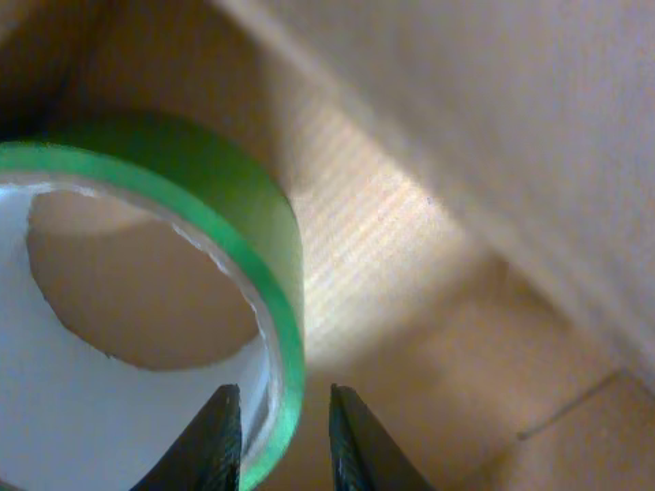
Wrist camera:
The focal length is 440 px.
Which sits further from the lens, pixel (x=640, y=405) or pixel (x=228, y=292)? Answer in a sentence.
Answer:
My answer is pixel (x=640, y=405).
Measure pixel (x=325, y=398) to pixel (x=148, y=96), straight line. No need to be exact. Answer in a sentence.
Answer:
I'd say 11 centimeters.
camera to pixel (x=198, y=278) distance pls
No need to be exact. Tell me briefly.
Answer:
Roughly 13 centimeters from the viewpoint.
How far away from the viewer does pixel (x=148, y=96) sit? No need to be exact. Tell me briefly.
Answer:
Depth: 11 centimeters.
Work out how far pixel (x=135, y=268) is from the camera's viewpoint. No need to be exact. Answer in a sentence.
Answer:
It's roughly 13 centimeters from the lens.
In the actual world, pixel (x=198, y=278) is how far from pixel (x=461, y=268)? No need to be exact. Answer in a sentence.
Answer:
The distance is about 8 centimeters.
